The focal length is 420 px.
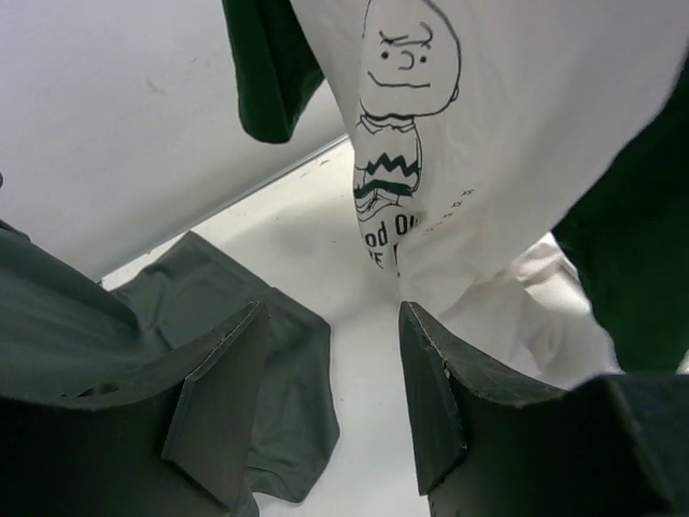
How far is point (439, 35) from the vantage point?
233mm

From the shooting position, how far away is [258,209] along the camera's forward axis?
677 millimetres

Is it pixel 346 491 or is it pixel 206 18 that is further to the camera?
pixel 206 18

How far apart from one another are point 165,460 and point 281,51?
0.344 metres

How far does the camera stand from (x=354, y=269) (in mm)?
578

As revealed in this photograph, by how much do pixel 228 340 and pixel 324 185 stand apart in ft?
1.902

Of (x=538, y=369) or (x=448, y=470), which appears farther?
(x=538, y=369)

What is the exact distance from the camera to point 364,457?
1.508 feet

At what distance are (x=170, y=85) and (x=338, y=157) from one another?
26.5cm

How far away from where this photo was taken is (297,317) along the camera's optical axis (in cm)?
55.7

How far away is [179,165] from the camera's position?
66.6 cm

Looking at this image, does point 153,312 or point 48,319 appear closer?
point 48,319

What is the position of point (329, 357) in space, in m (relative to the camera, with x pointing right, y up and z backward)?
(-0.022, -0.116, -0.527)

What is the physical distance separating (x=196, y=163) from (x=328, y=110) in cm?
23.4

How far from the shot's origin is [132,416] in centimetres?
5.7

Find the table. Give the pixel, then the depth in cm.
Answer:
[285, 246], 62.8 cm

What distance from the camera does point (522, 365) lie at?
454 mm

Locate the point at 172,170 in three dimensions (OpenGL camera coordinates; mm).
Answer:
(-279, 149, -669)
